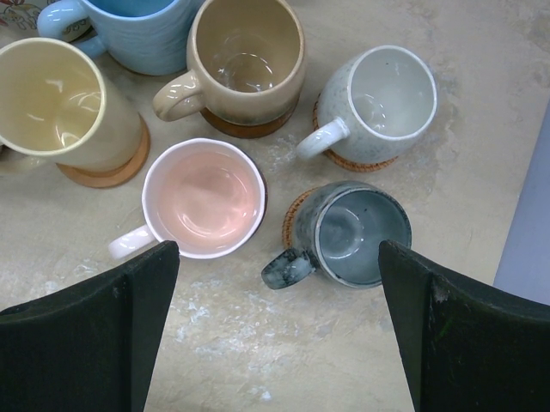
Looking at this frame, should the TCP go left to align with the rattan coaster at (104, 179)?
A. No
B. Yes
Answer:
B
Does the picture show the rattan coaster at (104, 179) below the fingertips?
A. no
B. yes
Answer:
A
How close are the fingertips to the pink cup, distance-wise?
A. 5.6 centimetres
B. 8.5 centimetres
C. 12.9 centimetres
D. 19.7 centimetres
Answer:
D
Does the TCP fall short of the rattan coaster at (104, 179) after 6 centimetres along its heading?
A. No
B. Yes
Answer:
B
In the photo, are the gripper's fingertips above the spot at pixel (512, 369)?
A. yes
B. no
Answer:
A
